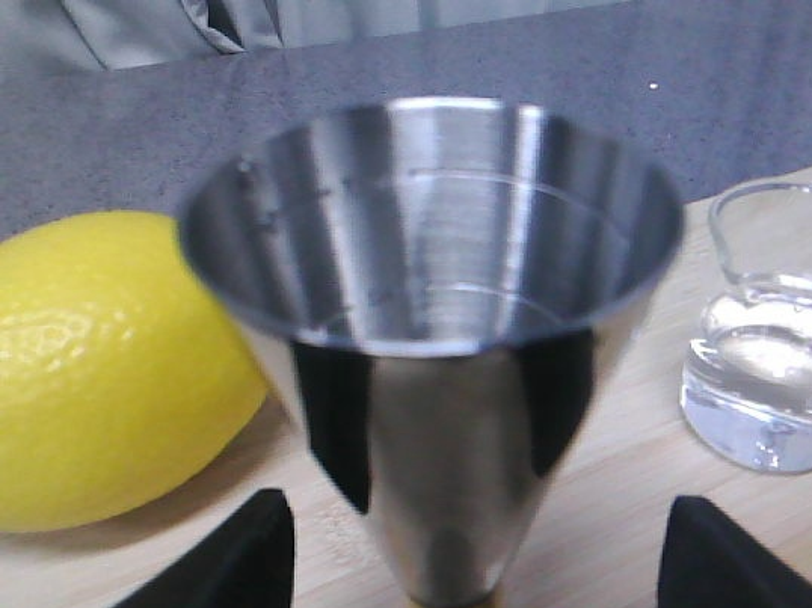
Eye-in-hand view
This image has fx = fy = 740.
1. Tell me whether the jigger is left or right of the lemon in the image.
Right
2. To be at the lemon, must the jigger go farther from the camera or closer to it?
Farther
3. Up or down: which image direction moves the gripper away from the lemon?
Down
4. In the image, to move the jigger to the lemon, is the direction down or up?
Down
